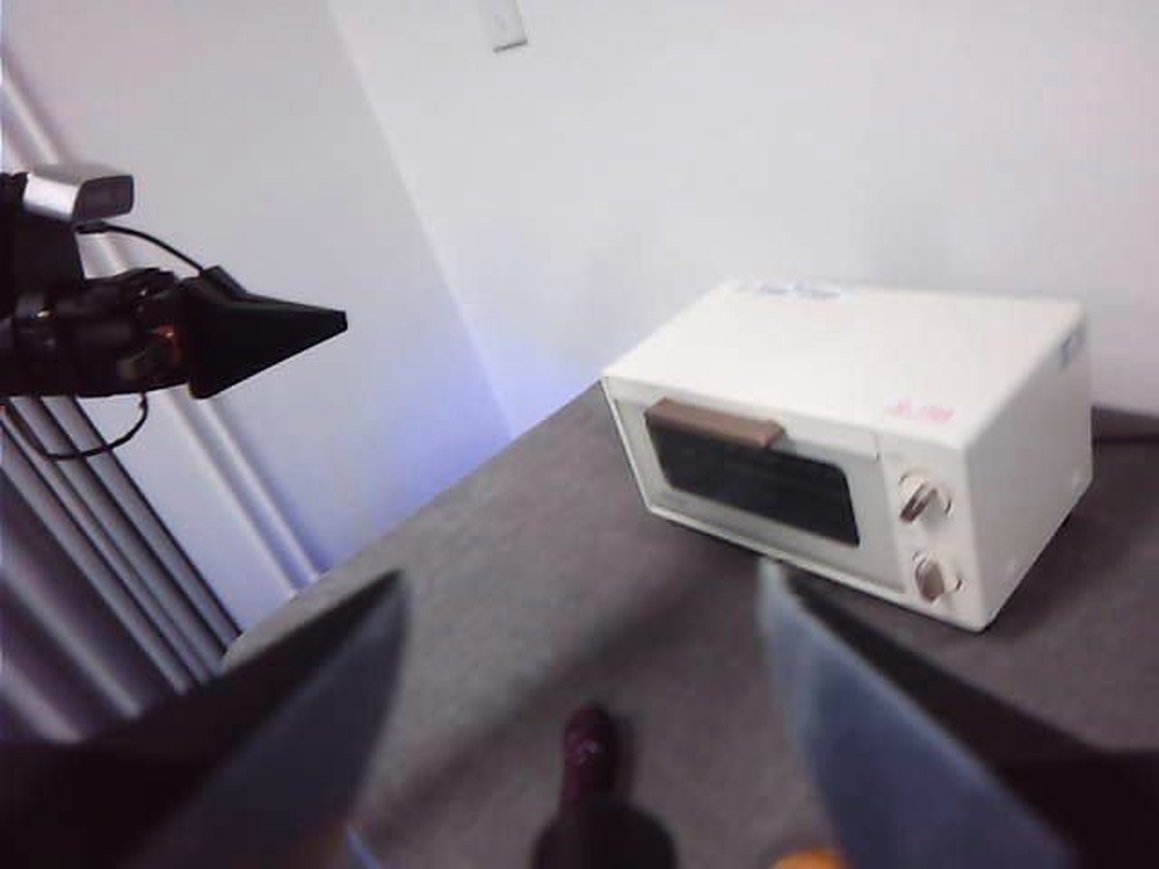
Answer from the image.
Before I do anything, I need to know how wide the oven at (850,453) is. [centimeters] 26.5
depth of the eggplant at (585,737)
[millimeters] 636
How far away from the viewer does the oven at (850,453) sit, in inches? 23.6
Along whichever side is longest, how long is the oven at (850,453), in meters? 0.416
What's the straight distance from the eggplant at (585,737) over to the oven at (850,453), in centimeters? 29.7
